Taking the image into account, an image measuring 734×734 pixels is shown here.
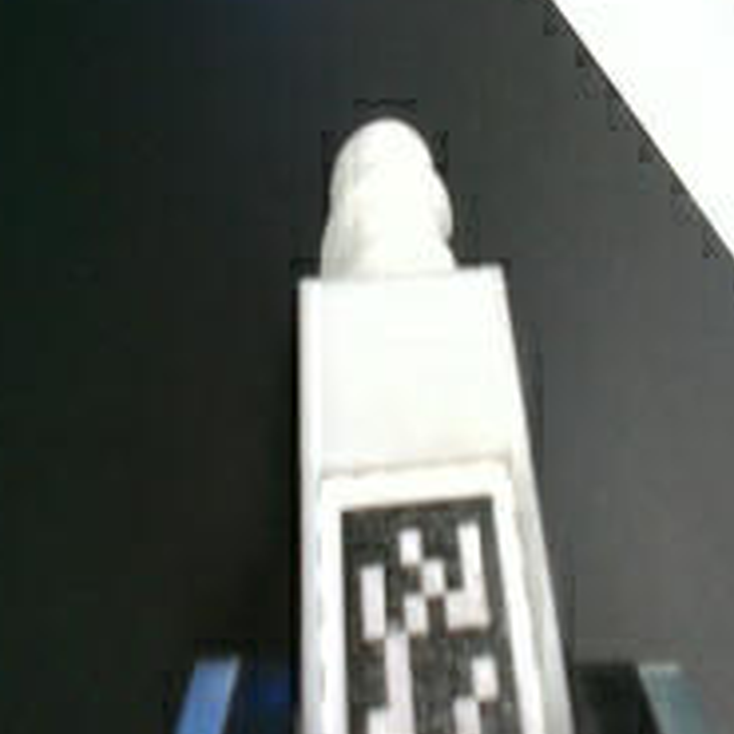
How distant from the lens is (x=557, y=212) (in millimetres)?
142

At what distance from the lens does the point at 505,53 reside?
162 millimetres

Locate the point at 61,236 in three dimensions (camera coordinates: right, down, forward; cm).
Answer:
(-6.4, -1.5, 13.4)

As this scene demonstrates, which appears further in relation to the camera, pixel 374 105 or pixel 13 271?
pixel 374 105

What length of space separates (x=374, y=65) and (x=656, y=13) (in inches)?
3.13

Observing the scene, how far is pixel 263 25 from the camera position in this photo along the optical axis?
0.16m

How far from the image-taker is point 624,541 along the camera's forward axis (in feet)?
0.37

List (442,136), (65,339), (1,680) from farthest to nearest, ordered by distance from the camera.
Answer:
(442,136) > (65,339) > (1,680)

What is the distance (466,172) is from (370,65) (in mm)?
30

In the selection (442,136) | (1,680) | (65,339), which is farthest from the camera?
(442,136)

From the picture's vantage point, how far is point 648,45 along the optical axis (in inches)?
6.51

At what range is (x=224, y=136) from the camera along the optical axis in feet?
0.48

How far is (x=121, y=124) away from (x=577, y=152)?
107mm

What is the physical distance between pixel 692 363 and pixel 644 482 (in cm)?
2.2

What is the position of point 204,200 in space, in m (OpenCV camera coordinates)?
(-0.036, -0.021, 0.140)

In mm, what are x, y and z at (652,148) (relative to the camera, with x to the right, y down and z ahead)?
(70, -30, 151)

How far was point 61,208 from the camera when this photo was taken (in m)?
0.14

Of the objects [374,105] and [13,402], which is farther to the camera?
[374,105]

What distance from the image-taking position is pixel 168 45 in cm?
15.7

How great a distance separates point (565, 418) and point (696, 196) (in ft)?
0.17

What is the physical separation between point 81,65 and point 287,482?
8.4 centimetres

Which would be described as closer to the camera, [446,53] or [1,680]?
[1,680]

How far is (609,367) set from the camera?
0.418 ft
